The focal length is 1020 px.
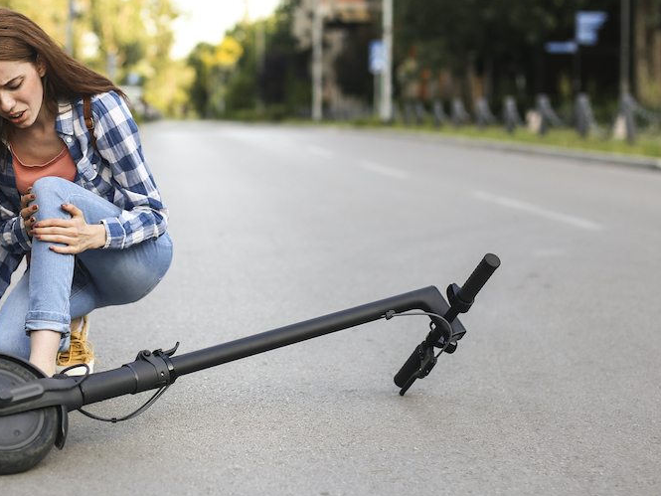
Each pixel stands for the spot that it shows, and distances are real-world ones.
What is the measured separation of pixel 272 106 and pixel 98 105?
212 feet

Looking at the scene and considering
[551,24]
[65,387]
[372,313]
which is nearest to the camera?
[65,387]

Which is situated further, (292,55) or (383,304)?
(292,55)

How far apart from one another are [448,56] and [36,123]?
33.8m

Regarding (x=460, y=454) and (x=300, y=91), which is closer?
(x=460, y=454)

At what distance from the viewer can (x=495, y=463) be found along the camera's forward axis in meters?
3.09

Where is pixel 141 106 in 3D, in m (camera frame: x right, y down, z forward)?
(-9.50, -7.10, 50.72)

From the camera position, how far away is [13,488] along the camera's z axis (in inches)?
105

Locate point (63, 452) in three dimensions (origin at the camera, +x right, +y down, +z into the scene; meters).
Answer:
(-0.79, 0.61, 2.99)

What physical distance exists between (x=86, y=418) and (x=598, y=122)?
2606 cm

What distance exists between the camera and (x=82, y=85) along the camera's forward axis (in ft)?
10.4

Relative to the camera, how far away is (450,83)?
48682 millimetres

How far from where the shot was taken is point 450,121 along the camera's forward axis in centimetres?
3898

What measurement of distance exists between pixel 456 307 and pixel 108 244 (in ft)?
3.76

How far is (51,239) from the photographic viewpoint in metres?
2.98

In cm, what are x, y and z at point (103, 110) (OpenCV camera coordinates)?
(-72, -44, 319)

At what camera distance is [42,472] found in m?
2.81

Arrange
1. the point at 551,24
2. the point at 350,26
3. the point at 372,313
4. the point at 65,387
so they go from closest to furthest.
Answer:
the point at 65,387 < the point at 372,313 < the point at 551,24 < the point at 350,26

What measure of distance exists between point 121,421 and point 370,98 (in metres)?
52.3

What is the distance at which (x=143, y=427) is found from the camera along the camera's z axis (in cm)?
328

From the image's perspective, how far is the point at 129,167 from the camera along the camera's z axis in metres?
3.26

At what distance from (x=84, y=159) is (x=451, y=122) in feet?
117

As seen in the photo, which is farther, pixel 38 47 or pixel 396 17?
pixel 396 17
